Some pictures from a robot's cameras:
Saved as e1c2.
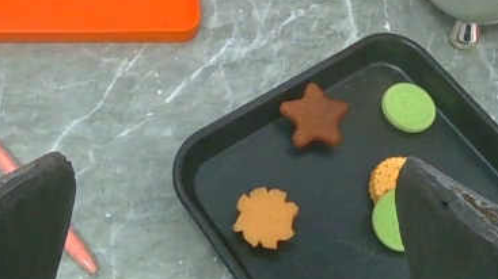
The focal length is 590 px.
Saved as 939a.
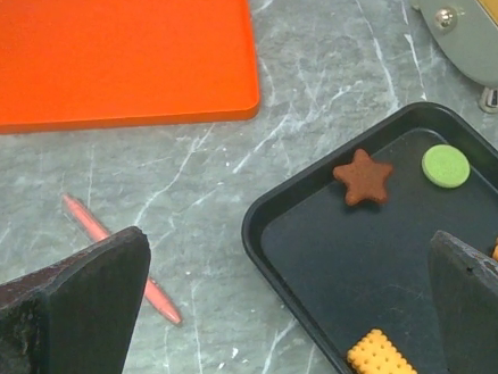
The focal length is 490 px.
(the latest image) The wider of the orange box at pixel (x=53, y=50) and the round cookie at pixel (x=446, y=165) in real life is the orange box.
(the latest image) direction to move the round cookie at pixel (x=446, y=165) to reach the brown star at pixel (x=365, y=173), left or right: left
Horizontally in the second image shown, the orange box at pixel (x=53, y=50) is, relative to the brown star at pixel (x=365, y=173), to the left.
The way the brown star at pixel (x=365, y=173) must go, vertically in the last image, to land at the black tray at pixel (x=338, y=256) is down.
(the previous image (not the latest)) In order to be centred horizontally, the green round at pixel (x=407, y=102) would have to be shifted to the left.
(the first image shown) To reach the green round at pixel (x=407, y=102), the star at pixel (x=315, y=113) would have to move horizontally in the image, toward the right.
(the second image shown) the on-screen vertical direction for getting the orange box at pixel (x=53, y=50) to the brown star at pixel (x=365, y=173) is down
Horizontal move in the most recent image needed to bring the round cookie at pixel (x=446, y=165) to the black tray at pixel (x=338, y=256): left.
